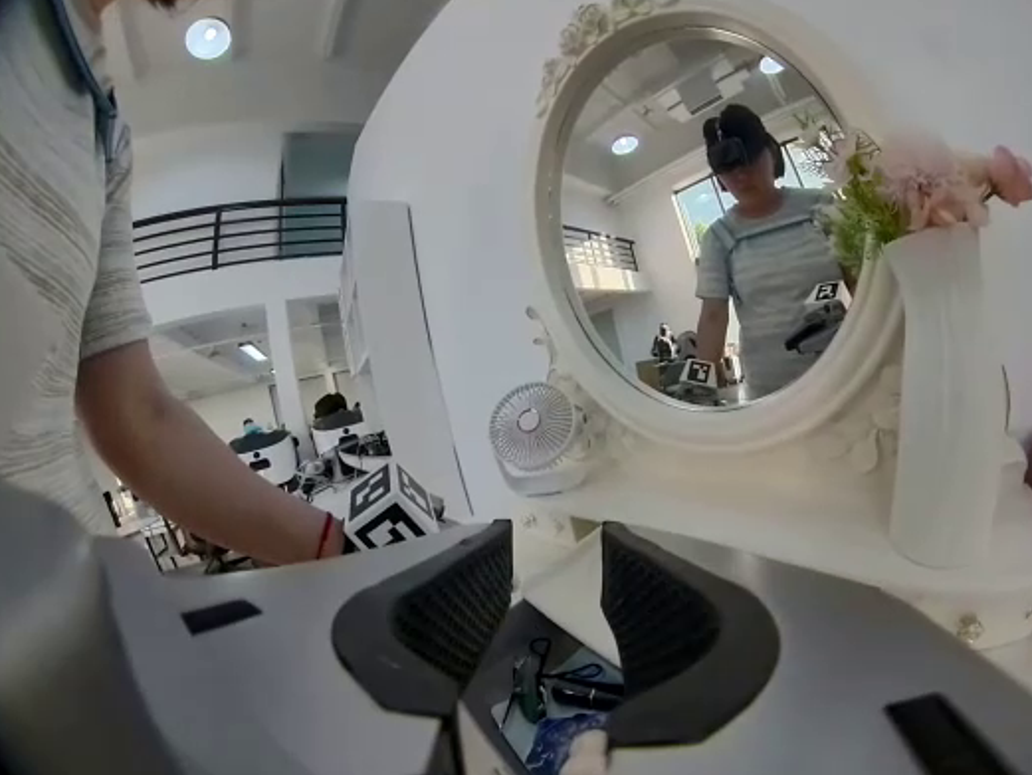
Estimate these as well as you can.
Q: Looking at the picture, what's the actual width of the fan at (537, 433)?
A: The fan at (537, 433) is approximately 163 mm in width.
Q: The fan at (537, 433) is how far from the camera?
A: The depth of the fan at (537, 433) is 462 mm.
